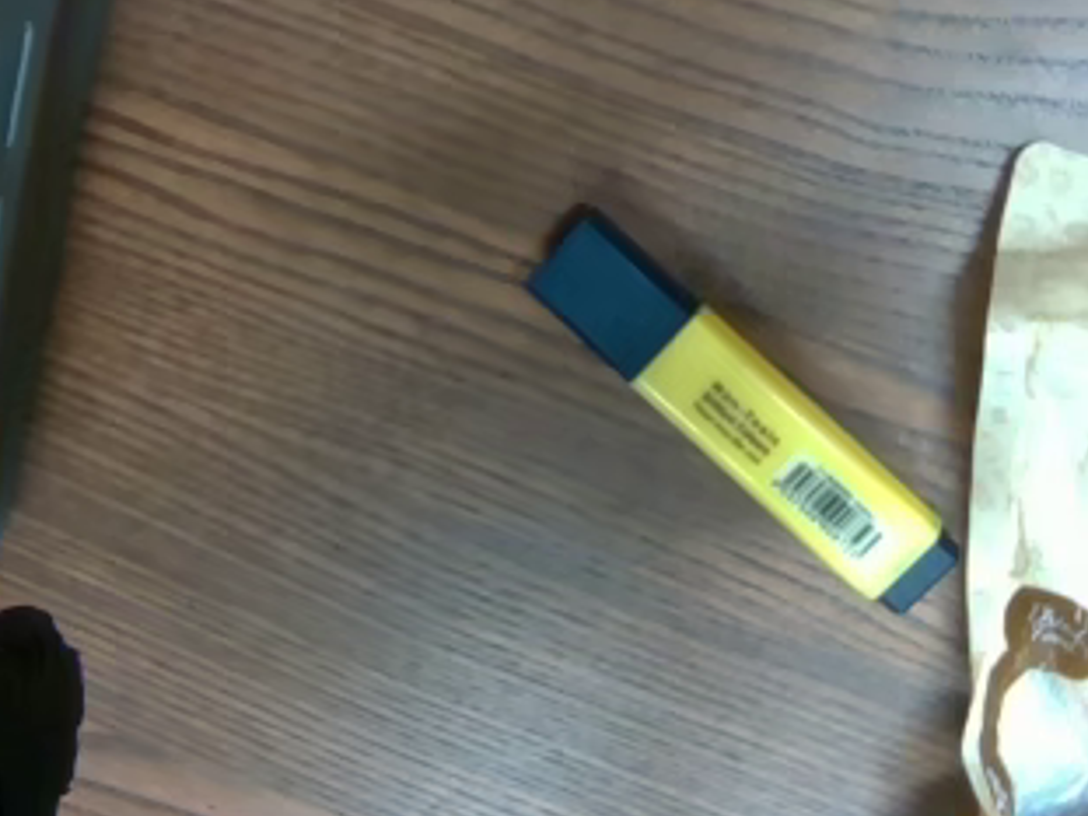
Measured from the camera, the yellow highlighter at (x=624, y=306) is 10 inches away.
At its longest, the yellow highlighter at (x=624, y=306) measures roughly 4 inches.
The span of the yellow highlighter at (x=624, y=306) from edge to edge is 1 inch.
